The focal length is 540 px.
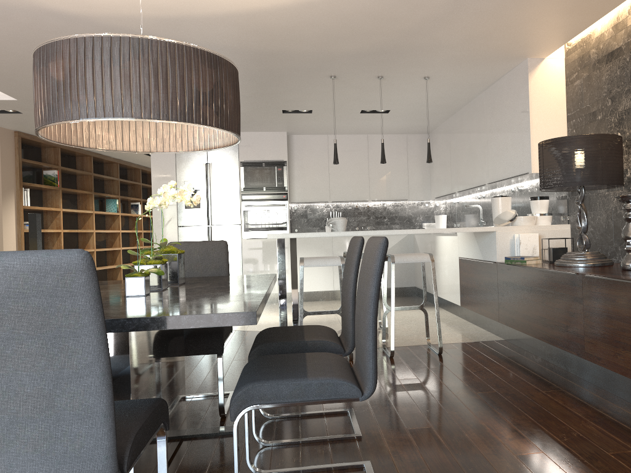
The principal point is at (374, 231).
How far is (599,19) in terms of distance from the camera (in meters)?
4.32

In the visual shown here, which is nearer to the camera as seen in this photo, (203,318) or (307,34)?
(203,318)

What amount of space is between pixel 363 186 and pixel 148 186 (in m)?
5.45

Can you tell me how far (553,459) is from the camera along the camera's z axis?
7.48 feet

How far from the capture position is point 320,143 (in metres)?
8.24

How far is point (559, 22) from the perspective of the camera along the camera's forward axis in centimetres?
403

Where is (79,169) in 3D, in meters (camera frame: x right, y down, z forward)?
(-4.97, -1.04, 9.10)

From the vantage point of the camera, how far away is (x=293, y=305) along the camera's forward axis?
514cm

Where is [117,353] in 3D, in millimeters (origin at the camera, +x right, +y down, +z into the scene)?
(-888, 421, 1866)

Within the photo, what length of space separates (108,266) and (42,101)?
8.45 meters

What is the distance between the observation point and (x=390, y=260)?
13.9 ft

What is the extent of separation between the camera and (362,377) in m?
2.01

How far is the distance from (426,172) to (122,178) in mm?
6250

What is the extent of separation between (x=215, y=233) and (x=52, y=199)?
267cm

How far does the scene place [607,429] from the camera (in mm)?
2597

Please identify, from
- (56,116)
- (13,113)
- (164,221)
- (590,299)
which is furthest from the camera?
(164,221)

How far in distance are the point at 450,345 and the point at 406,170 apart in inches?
168

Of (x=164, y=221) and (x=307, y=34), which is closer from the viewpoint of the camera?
(x=307, y=34)

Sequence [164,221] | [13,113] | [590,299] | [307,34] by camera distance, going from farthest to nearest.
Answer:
[164,221], [13,113], [307,34], [590,299]

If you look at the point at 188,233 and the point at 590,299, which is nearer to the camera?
the point at 590,299

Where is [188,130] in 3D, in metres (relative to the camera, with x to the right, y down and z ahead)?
(-0.76, -0.41, 2.21)

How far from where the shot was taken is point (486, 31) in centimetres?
417

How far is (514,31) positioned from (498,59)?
2.21 ft
